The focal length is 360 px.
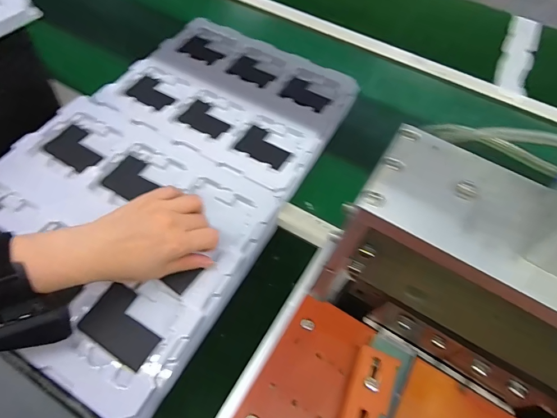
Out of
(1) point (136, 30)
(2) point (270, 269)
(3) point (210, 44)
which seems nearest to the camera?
(2) point (270, 269)

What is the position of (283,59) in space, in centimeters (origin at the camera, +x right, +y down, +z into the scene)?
(0.6, -25.8, 63.5)

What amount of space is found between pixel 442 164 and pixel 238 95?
400 millimetres

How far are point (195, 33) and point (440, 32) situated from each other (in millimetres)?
703

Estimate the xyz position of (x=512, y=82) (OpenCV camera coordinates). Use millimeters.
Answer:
(435, -236, 726)

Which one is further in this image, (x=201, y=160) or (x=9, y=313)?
(x=201, y=160)

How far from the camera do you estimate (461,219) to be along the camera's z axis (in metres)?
0.208

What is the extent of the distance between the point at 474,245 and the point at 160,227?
0.241 m

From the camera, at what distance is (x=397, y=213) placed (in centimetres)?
21.0

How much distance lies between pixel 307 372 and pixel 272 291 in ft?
0.514

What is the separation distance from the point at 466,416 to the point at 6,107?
661mm

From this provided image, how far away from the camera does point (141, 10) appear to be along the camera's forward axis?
1.299 m

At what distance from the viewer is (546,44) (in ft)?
3.084

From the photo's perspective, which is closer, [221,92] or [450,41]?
[221,92]

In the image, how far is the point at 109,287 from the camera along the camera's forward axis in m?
0.348

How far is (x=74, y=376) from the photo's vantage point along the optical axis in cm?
29.5

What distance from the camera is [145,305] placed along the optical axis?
343 mm

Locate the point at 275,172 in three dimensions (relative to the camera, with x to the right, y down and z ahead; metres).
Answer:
(-0.005, -0.048, 0.482)

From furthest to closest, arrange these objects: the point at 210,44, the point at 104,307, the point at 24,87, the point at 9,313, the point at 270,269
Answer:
the point at 210,44, the point at 24,87, the point at 270,269, the point at 104,307, the point at 9,313

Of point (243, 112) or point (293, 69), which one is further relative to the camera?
point (293, 69)

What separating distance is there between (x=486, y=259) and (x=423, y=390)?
141mm

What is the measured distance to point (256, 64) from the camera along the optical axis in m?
0.616

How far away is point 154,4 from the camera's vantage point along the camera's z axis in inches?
51.40
